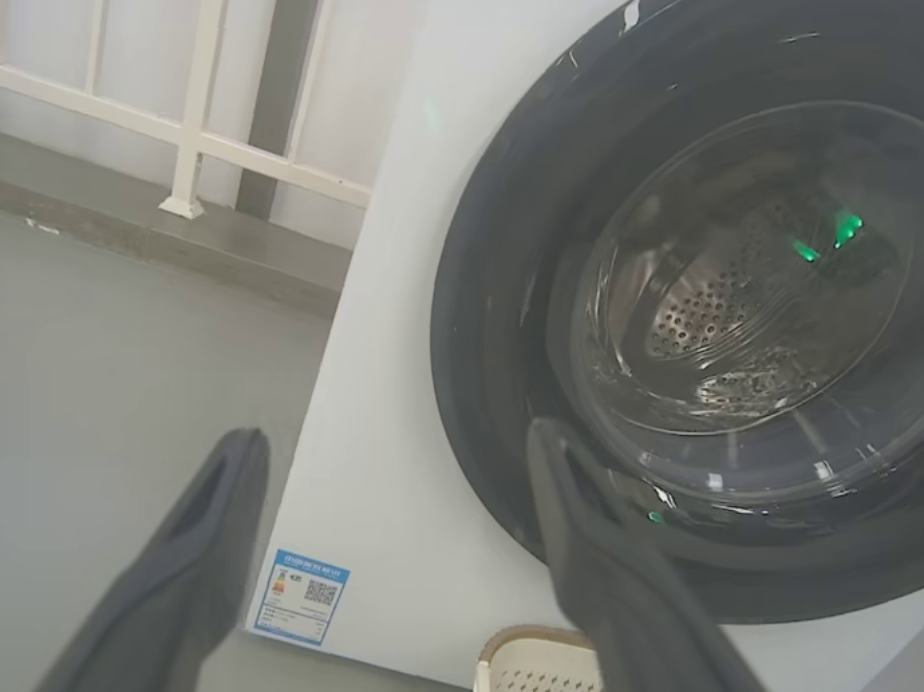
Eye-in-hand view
Which is it in the photo: is the basket seen at <539, 675> to the left or to the right of the small blue label? -> Right
Assess: is the small blue label too wide for a finger spread of 4 inches? Write 1 for yes and 0 for no. -> 0
